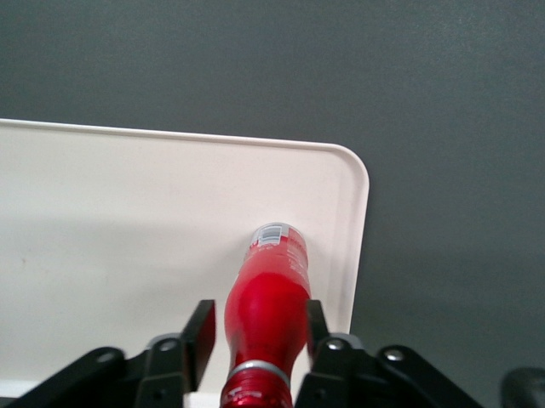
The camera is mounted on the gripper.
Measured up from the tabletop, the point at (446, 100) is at 0.0 cm.
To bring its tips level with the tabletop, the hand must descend 14.4 cm.
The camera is 28.4 cm above the tabletop.
